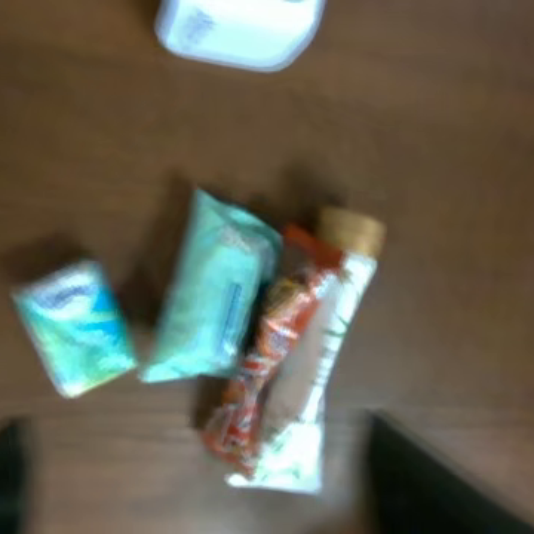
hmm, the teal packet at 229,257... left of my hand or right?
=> right
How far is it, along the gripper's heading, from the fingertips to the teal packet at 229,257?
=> 0.219 m
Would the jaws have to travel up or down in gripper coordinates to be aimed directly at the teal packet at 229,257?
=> down
